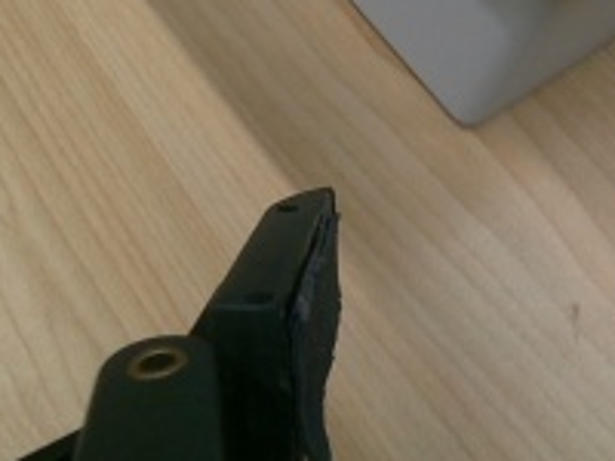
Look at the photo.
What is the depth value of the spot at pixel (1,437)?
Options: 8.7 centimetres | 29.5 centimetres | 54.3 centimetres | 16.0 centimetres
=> 16.0 centimetres
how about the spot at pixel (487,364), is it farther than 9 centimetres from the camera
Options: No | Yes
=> Yes
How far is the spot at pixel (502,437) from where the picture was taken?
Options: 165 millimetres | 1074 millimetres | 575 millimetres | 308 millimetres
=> 165 millimetres
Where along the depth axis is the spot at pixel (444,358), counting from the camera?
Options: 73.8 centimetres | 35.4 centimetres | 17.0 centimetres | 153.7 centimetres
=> 17.0 centimetres
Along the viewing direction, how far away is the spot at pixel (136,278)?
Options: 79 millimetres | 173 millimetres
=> 173 millimetres
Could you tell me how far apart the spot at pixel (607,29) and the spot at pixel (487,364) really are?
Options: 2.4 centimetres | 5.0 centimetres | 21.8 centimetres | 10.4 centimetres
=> 10.4 centimetres
